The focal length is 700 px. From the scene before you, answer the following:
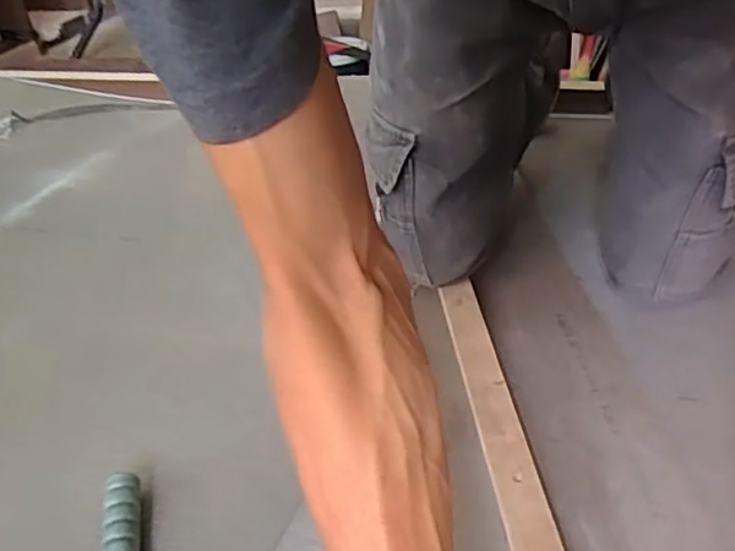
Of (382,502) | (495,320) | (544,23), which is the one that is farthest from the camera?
(495,320)

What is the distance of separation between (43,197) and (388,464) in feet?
2.99

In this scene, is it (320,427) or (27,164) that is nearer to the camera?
(320,427)

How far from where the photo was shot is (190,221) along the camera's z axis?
1007 mm

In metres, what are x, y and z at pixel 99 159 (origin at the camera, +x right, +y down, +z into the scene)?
(-0.414, -0.174, 1.150)

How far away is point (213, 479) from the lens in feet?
1.88

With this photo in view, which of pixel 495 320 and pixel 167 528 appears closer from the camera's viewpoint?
pixel 167 528

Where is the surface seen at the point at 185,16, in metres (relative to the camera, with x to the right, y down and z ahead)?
(-0.061, -0.087, 0.254)

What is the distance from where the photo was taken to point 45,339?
0.77 m

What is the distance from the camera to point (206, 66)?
26.5cm

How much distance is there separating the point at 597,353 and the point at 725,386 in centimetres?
11.4

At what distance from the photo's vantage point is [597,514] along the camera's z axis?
0.49 metres

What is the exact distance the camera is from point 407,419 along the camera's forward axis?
308mm

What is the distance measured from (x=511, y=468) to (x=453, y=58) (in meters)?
0.33

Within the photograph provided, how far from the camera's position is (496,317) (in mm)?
682

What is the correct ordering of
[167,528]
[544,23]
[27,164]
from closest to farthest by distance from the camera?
[167,528], [544,23], [27,164]

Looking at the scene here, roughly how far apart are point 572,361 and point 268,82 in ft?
1.47

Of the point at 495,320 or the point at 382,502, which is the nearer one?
the point at 382,502

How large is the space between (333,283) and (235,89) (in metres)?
0.10

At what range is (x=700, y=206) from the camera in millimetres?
585

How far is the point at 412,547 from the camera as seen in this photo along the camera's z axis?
0.28 m

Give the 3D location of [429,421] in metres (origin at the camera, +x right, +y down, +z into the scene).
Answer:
(0.029, 0.069, 0.317)

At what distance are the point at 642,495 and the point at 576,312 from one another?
231 mm
